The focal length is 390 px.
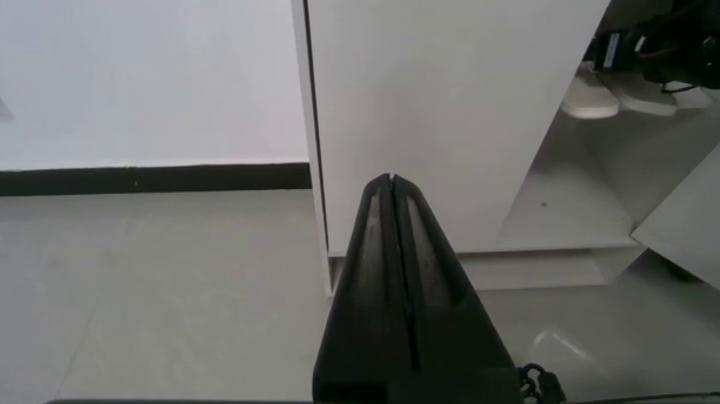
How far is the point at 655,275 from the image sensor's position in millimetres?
686

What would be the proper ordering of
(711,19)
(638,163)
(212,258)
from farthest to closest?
(212,258)
(638,163)
(711,19)

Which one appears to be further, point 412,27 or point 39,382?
point 39,382

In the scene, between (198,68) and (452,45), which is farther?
(198,68)

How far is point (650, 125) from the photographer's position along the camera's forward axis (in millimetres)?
526

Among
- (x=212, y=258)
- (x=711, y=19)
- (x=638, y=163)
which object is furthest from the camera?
(x=212, y=258)

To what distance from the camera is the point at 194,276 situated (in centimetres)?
65.9

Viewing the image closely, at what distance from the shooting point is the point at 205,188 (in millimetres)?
759

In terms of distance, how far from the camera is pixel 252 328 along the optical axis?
0.609m

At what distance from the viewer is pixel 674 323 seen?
0.635 metres

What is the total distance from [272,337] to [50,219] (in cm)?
50.0

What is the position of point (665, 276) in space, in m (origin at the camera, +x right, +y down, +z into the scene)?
(0.554, 0.136, 0.685)

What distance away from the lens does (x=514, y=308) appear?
64.6 centimetres

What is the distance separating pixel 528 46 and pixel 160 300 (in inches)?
25.25

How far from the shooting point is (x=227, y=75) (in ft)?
1.970

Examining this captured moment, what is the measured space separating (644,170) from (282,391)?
0.609 meters

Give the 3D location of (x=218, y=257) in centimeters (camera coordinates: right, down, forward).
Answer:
(-25.5, 10.0, 68.1)

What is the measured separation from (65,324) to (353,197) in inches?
20.93

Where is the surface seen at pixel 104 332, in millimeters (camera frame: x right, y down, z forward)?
(-407, 208, 597)

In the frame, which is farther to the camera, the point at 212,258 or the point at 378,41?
the point at 212,258

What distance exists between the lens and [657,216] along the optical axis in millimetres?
514

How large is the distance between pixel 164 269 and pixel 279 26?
1.482ft

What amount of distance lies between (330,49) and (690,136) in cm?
45.8
